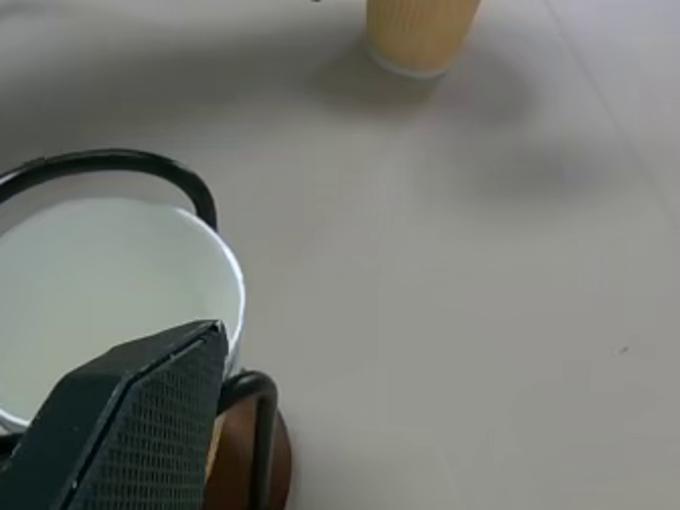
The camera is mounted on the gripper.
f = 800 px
Is the surface at column 407, row 478 or is the surface at column 430, row 126 the farther one from the camera?
a: the surface at column 407, row 478
b: the surface at column 430, row 126
Answer: b
Please give distance of the surface at column 430, row 126 from the surface at column 25, row 21.
a: 5.9 inches
b: 8.3 inches
Answer: b
Estimate the camera's range to the surface at column 415, row 393.
a: 25.2 inches
b: 3.0 inches
c: 12.4 inches
d: 6.1 inches
Answer: c
Estimate the camera's range to the surface at column 604, row 19.
a: 19.2 inches
b: 28.9 inches
Answer: a
What is the distance between the camera and the surface at column 241, row 160?
a: 28.0 inches
b: 15.1 inches
Answer: b
